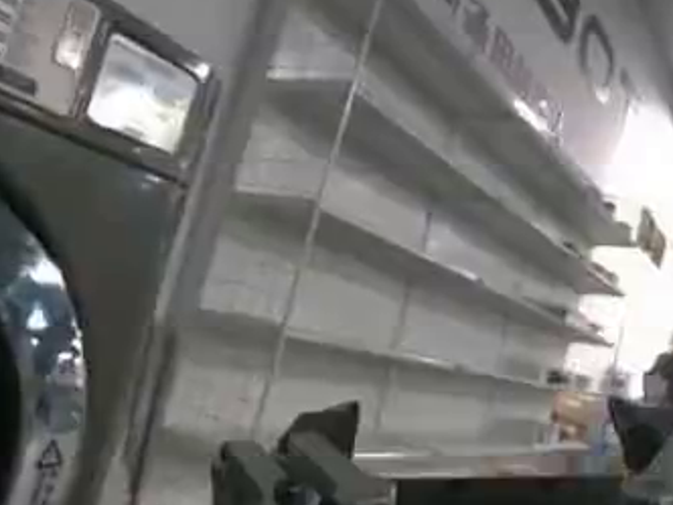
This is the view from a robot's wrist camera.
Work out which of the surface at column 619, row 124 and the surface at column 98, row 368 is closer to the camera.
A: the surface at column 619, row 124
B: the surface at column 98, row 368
B
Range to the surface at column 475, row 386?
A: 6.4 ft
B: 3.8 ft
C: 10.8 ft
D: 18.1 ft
C
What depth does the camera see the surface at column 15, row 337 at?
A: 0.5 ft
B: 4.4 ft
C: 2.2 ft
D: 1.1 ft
C
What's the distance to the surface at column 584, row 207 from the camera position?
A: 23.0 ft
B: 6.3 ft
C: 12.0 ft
C
